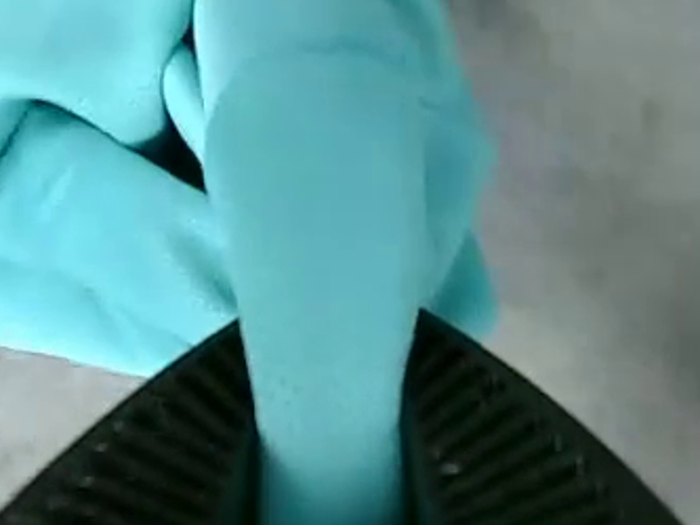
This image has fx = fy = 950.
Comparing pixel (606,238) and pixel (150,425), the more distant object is pixel (606,238).
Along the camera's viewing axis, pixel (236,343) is 12.1 cm out.
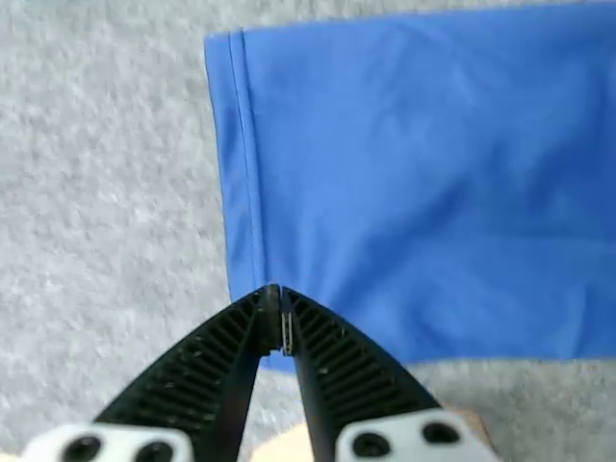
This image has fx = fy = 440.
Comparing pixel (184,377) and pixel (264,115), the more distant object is pixel (264,115).
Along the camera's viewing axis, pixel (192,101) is 21.1 cm out.
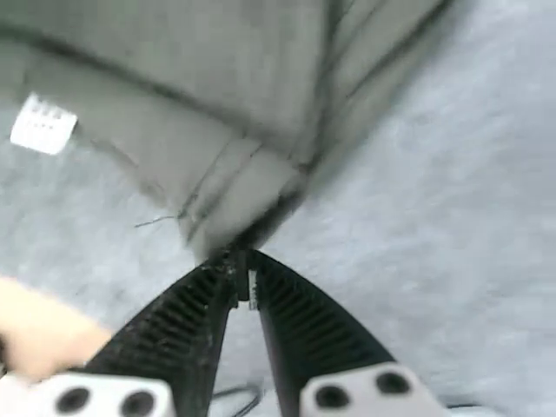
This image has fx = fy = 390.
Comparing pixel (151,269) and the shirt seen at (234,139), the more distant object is pixel (151,269).
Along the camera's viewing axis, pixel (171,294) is 10.5 cm out.
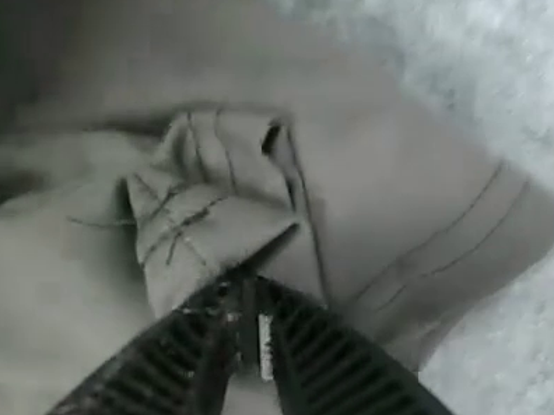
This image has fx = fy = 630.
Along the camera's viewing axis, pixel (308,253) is 15.3 cm out.
